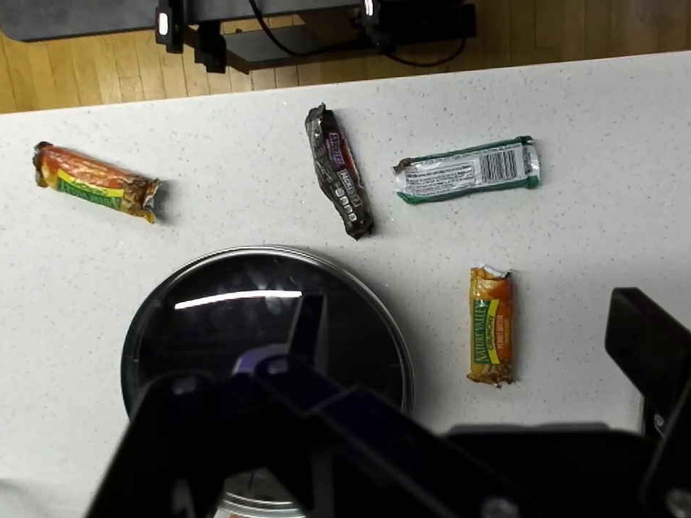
1. depth from camera for pixel (x=46, y=105)
Answer in cm. Round it.
142 centimeters.
2. Say the depth of the green-and-silver bar located at (x=468, y=171). Answer in cm. Round it.
47 centimeters.
3. I'd like to know which is nearer the camera: pixel (x=521, y=334) or pixel (x=255, y=39).
Pixel (x=521, y=334).
